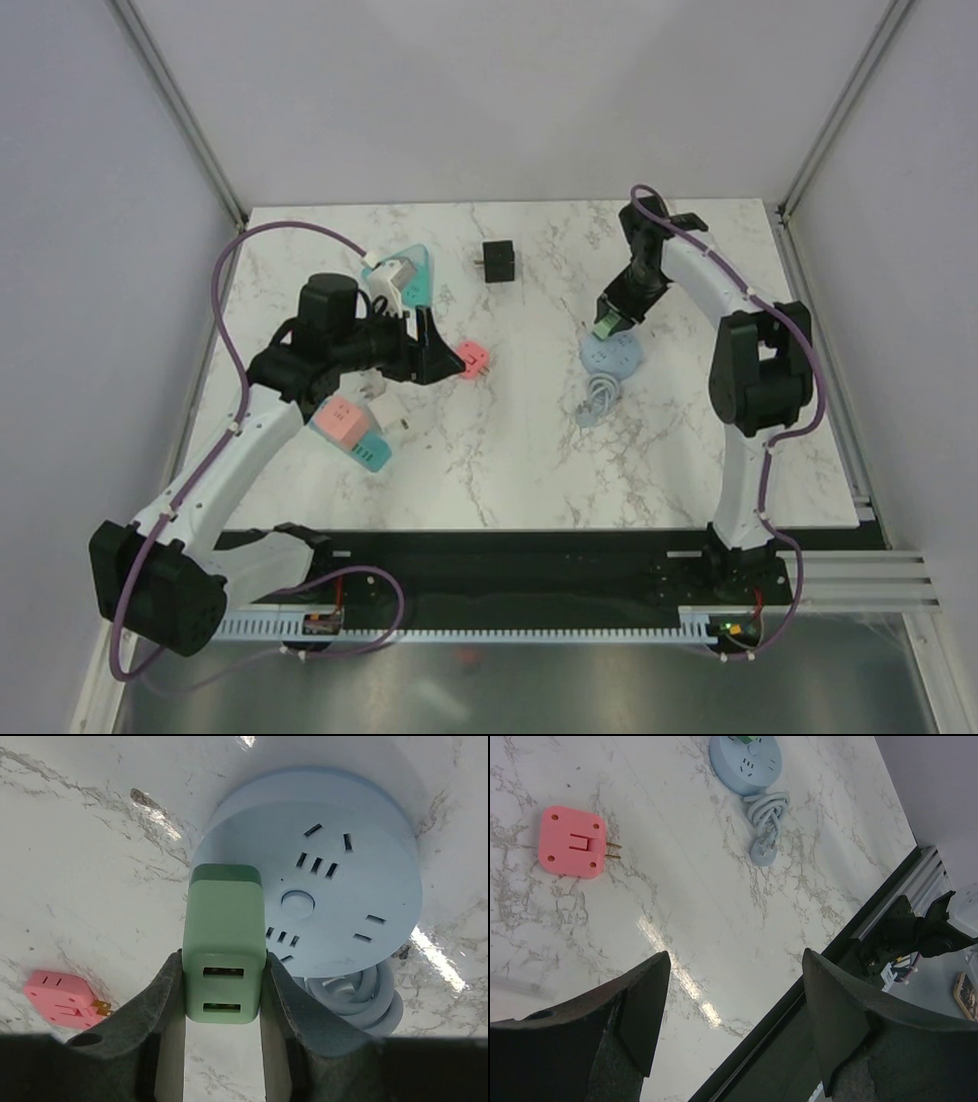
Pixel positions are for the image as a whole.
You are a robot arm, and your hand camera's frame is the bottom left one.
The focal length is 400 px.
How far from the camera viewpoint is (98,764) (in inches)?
6.90

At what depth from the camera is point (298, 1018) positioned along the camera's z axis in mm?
86

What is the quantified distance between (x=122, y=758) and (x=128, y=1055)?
0.496ft

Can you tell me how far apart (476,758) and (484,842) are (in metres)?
0.039

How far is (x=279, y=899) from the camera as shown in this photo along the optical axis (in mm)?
165

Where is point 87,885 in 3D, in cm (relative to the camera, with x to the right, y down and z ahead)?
(-9.6, -2.1, 23.7)

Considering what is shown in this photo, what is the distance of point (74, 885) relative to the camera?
23.9 cm

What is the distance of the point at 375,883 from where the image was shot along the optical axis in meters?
0.151

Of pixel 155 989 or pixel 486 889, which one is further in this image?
pixel 486 889

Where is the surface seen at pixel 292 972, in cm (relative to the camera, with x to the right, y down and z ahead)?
(2.3, 2.6, 19.4)

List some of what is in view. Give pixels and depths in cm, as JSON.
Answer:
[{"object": "round blue power strip", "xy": [353, 863], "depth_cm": 14.7}]

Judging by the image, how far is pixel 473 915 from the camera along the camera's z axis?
0.199 meters

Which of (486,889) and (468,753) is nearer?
(468,753)

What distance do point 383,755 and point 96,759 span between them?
123mm

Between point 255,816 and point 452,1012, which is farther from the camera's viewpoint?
point 452,1012

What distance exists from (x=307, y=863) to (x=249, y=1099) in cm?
37.0

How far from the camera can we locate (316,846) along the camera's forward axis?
0.477 ft

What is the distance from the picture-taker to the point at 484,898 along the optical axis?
0.190 metres
